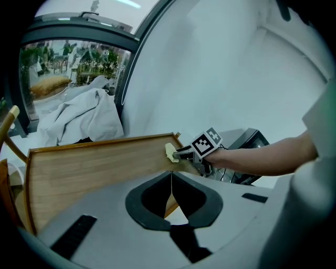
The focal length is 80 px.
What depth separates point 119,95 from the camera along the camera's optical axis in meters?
0.545

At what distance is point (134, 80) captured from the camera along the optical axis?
419mm

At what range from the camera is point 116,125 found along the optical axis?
1.297 ft

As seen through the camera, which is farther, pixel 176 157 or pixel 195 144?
pixel 176 157

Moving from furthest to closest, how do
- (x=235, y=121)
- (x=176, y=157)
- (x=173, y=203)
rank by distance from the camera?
(x=235, y=121)
(x=176, y=157)
(x=173, y=203)

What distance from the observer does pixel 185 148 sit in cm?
35.0

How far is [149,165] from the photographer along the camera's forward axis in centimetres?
27.6

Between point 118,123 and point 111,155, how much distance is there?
240mm

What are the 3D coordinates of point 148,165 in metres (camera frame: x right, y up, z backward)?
(-0.076, -0.115, -0.274)

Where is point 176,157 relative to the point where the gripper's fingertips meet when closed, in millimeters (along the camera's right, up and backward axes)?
(20, -49, -225)

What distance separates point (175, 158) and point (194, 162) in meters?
0.103

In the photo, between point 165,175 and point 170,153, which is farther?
point 170,153

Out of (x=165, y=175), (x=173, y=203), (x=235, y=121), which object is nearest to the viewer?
(x=165, y=175)

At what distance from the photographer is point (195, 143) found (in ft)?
0.797

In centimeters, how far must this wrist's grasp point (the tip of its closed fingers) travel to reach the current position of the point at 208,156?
16.3

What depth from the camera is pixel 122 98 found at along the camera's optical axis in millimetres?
529

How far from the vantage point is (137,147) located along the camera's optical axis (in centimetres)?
30.1

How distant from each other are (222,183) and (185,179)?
0.131 ft

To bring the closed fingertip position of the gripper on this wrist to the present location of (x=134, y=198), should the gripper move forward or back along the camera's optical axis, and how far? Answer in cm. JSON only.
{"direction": "back", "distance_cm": 6.1}

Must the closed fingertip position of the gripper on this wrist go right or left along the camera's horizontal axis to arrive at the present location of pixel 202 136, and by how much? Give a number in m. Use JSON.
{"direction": "right", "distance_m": 0.092}

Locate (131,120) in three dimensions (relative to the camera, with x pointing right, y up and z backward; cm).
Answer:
(-25.5, 9.2, -49.6)

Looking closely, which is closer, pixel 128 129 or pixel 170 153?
pixel 170 153

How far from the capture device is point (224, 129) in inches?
39.16

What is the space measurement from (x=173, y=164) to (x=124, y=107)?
0.556 metres

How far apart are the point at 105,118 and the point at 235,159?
1.857 ft

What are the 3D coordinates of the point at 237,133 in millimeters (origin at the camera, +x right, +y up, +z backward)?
(919, 1, -882)
